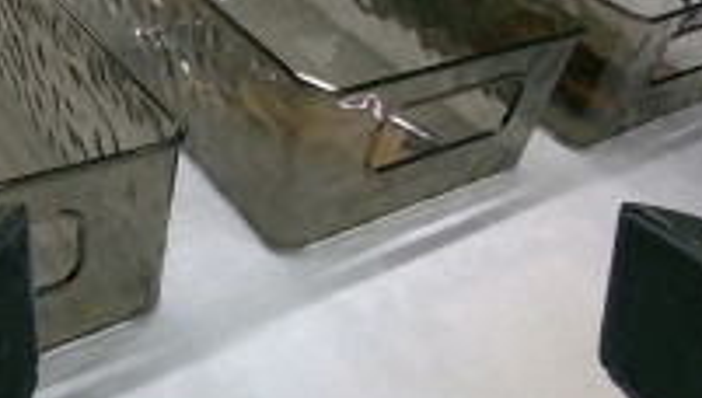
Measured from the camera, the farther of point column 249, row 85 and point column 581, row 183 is point column 581, row 183.
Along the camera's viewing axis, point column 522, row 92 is 0.334 meters out.
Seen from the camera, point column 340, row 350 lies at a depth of 0.268 meters.
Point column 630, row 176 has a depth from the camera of 0.400 meters.
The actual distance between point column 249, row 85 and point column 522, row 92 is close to 0.124 meters.
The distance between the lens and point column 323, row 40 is 0.439 meters.
